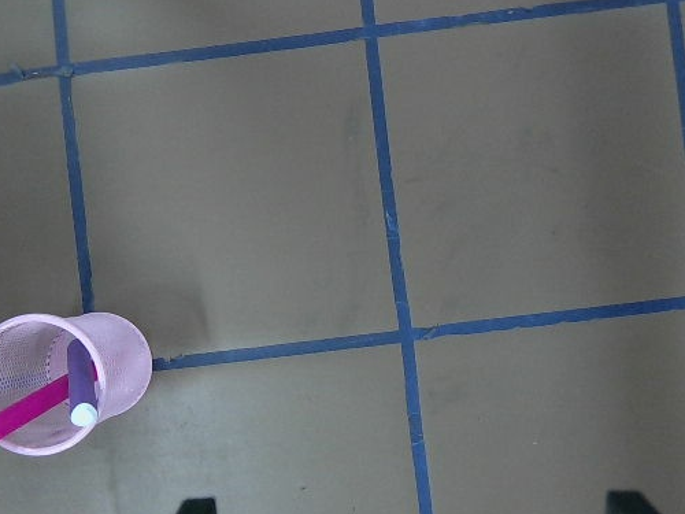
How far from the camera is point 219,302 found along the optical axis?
1.648ft

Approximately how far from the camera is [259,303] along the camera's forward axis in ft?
1.64

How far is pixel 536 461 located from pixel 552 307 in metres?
0.12

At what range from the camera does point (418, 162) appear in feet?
1.64

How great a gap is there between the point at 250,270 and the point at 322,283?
5.8 cm

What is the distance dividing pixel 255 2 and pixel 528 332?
33.5cm

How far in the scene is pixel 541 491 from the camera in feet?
1.60

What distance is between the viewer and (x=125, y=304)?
1.658 feet

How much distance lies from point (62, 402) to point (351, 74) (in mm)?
338

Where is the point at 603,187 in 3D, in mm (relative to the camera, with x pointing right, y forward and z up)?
(203, 493, 54)

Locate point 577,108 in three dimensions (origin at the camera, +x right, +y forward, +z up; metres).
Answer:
(0.183, 0.496, 0.115)

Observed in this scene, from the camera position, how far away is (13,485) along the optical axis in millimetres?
505

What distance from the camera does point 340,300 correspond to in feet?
1.64

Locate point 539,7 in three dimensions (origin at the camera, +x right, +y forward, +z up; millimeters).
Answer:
(153, 500, 194)

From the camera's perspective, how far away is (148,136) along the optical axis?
0.51m

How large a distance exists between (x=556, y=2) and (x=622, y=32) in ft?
0.18

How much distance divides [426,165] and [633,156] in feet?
0.53

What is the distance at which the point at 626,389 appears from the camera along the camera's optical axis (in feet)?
1.60
